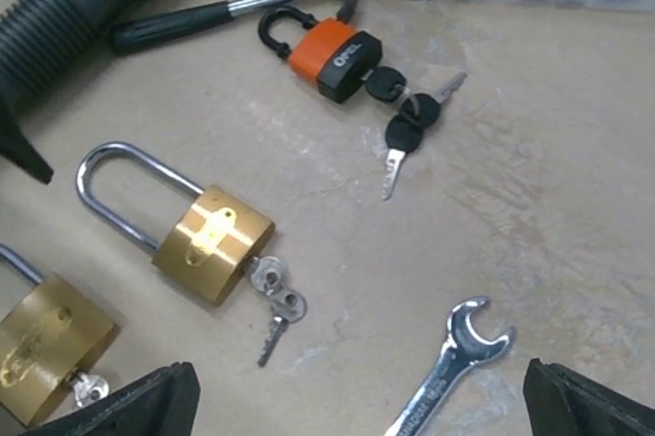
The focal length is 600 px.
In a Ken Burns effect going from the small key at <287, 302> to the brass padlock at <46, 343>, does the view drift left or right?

left

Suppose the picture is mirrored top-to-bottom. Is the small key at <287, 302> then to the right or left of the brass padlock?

right

